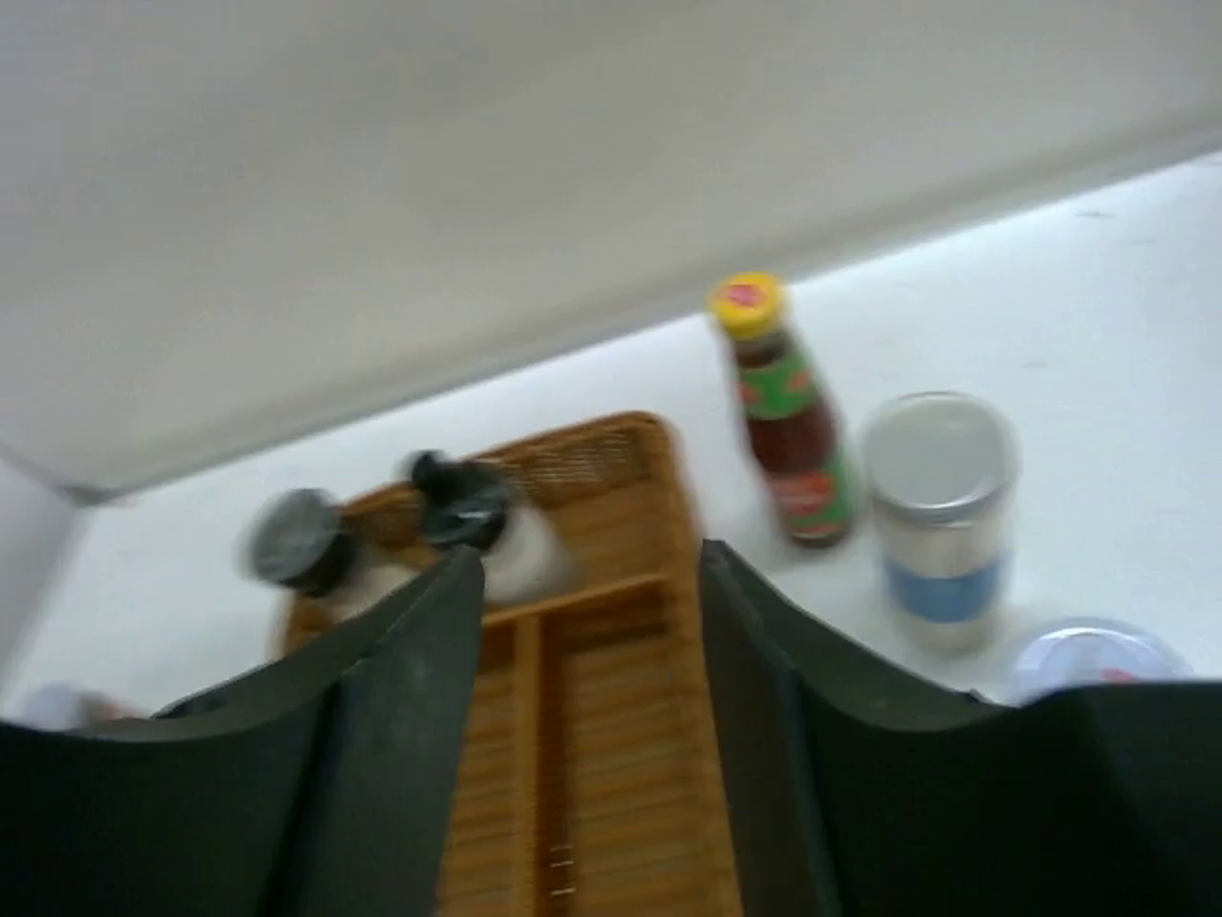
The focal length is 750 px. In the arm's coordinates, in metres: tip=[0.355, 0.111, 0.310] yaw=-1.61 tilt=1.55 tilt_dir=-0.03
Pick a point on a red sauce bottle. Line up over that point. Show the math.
Red sauce bottle: at (785, 411)
Where the gripper would land: (836, 852)
Offset right in the picture ≈ 0.027 m (measured in the arm's xy plane; from this camera angle, the point appears left of the landing spot)
Offset up in the picture ≈ 0.168 m
Picture right, in the arm's axes = (cos(yaw), sin(yaw)) = (cos(-1.61), sin(-1.61)) = (-0.039, -0.999)
Picture up, in the arm's axes = (-sin(yaw), cos(yaw)) = (0.999, -0.039)
Move = offset right × picture right + offset up × picture up = 0.027 × (-0.039, -0.999) + 0.168 × (0.999, -0.039) = (0.167, -0.034) m
Target = tip + move = (0.355, 0.111) + (0.167, -0.034) = (0.522, 0.077) m
Distance to move = √(0.167² + (-0.034)²) = 0.170 m
Lined up before the move (within 0.02 m)? 0.170 ≥ 0.02, so no
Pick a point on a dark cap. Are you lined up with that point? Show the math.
Dark cap: at (478, 526)
Where the gripper would land: (836, 852)
Offset right in the picture ≈ -0.148 m
Offset up in the picture ≈ 0.155 m
Picture right, in the arm's axes = (cos(yaw), sin(yaw)) = (cos(-1.61), sin(-1.61)) = (-0.039, -0.999)
Picture up, in the arm's axes = (-sin(yaw), cos(yaw)) = (0.999, -0.039)
Move = offset right × picture right + offset up × picture up = -0.148 × (-0.039, -0.999) + 0.155 × (0.999, -0.039) = (0.161, 0.142) m
Target = tip + move = (0.355, 0.111) + (0.161, 0.142) = (0.516, 0.253) m
Distance to move = √(0.161² + 0.142²) = 0.215 m
Lined up (within 0.02 m)? 0.215 ≥ 0.02, so no
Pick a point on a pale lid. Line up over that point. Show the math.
Pale lid: at (1098, 658)
Where the gripper would land: (836, 852)
Offset right in the picture ≈ 0.120 m
Offset up in the picture ≈ 0.041 m
Picture right, in the arm's axes = (cos(yaw), sin(yaw)) = (cos(-1.61), sin(-1.61)) = (-0.039, -0.999)
Picture up, in the arm's axes = (-sin(yaw), cos(yaw)) = (0.999, -0.039)
Move = offset right × picture right + offset up × picture up = 0.120 × (-0.039, -0.999) + 0.041 × (0.999, -0.039) = (0.036, -0.121) m
Target = tip + move = (0.355, 0.111) + (0.036, -0.121) = (0.391, -0.010) m
Distance to move = √(0.036² + (-0.121)²) = 0.126 m
Lined up before the move (within 0.02 m)? 0.126 ≥ 0.02, so no
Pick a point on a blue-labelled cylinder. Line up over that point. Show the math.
Blue-labelled cylinder: at (934, 509)
Where the gripper would land: (836, 852)
Offset right in the picture ≈ 0.077 m
Offset up in the picture ≈ 0.087 m
Picture right, in the arm's axes = (cos(yaw), sin(yaw)) = (cos(-1.61), sin(-1.61)) = (-0.039, -0.999)
Picture up, in the arm's axes = (-sin(yaw), cos(yaw)) = (0.999, -0.039)
Move = offset right × picture right + offset up × picture up = 0.077 × (-0.039, -0.999) + 0.087 × (0.999, -0.039) = (0.084, -0.080) m
Target = tip + move = (0.355, 0.111) + (0.084, -0.080) = (0.439, 0.031) m
Distance to move = √(0.084² + (-0.080)²) = 0.116 m
Lined up before the move (within 0.02 m)? 0.116 ≥ 0.02, so no
